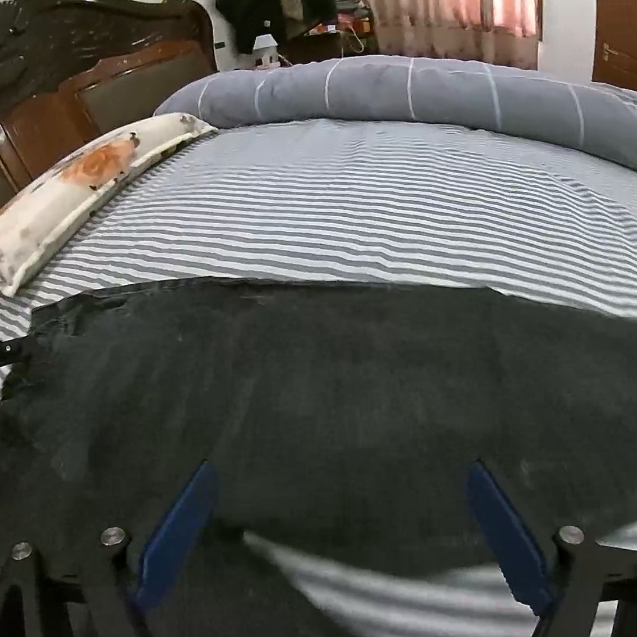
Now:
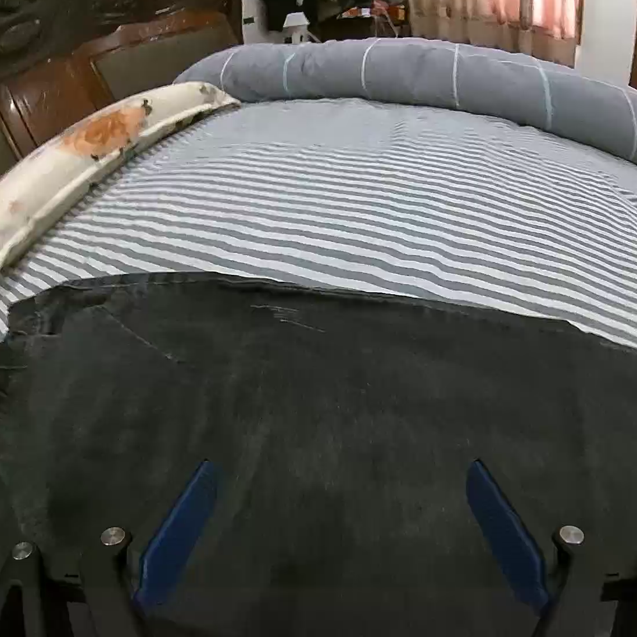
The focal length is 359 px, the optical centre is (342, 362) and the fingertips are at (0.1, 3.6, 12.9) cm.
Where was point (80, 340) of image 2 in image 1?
[105, 334]
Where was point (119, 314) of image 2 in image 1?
[135, 313]
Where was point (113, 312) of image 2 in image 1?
[131, 311]
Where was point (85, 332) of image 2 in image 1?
[107, 329]
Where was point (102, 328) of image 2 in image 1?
[123, 324]
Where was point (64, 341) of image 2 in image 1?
[88, 338]
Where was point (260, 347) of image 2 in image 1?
[247, 326]
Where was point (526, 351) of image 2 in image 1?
[453, 312]
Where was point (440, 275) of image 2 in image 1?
[386, 264]
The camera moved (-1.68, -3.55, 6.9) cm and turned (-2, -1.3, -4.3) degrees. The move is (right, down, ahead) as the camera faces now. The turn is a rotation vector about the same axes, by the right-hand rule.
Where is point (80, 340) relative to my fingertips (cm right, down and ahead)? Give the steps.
Match in image 1: (105, 334)
Lens distortion: too large to triangulate
Depth ≈ 21.6 cm
Right of the camera ≈ -19.7 cm
Down from the camera ≈ -1.7 cm
From the fingertips = (right, down, depth) - fingertips = (-19.7, -1.7, 21.6) - (0.1, 3.6, 12.9) = (-19.8, -5.3, 8.7) cm
Would the fingertips close on that exact spot? no
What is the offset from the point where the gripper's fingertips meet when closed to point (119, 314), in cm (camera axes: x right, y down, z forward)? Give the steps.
Match in image 1: (135, 313)
Lens distortion: large, but it mostly cancels out here
Corrected for the turn = (135, 313) rotated by (2, 1.3, 4.3) degrees = (149, 286)
Parallax in x = 149 - 119 = 30 px
Pixels from centre = 149 - 342 = -193 px
Depth = (focal length * move right - pixels from centre * move ahead) / parallax = (359 * (-1.68) - (-193) * 6.9) / 30 = (-603.12 - (-1331.7)) / 30 = 728.58 / 30 = 24.3 cm
Right of the camera ≈ -17.7 cm
Down from the camera ≈ -3.8 cm
From the fingertips = (right, down, depth) - fingertips = (-17.7, -3.8, 24.3) - (0.1, 3.6, 12.9) = (-17.8, -7.4, 11.4) cm
Would the fingertips close on that exact spot? no
